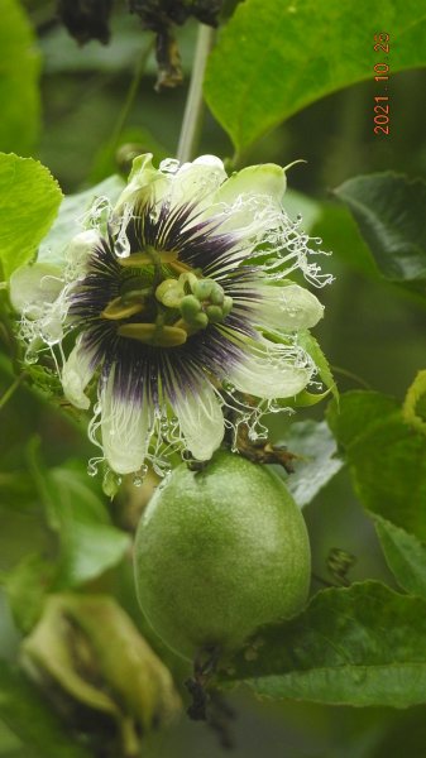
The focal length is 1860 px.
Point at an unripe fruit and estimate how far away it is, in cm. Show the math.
Location: (219, 555)
Edges: (183, 656), (254, 464)
Apparent span = √((254 - 183)² + (656 - 464)²) = 205 px
Actual span ≈ 5.0 cm
Depth = focal length · actual span / apparent span = 1860 · 5.0 / 205 = 45.4 cm
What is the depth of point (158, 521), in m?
0.458
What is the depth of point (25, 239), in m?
0.454
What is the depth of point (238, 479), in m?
0.458
